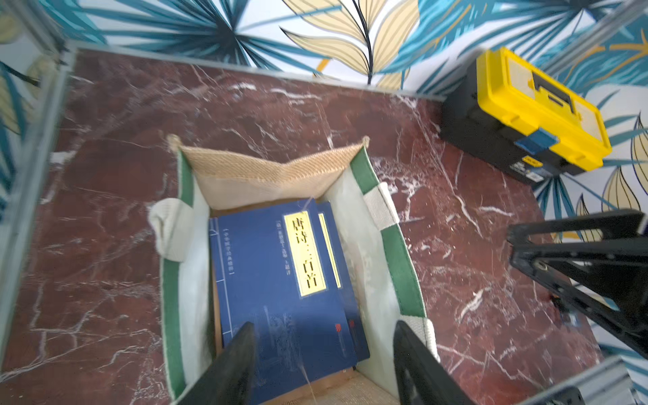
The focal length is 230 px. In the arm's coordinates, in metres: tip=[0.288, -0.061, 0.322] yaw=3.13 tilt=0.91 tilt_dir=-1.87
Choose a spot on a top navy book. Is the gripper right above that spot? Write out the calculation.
Top navy book: at (273, 308)
Going straight down, the gripper lands at: (268, 313)
Error right in the image: about 0.006 m
Error up in the image: about 0.004 m
Image right, in the arm's axes = (cos(yaw), sin(yaw)) = (cos(3.13), sin(3.13)) = (-1.000, 0.012)
Image up, in the arm's axes = (-sin(yaw), cos(yaw)) = (-0.012, -1.000)
Move = error right * image right + error up * image up = 0.006 * (-1.000, 0.012) + 0.004 * (-0.012, -1.000) = (-0.006, -0.004) m
Goal = tip + move = (0.288, -0.061) + (-0.006, -0.004) = (0.282, -0.065) m
Distance to move = sqrt((-0.006)^2 + (-0.004)^2) = 0.007 m
Lined up (within 0.02 m)? 0.007 < 0.02, so yes
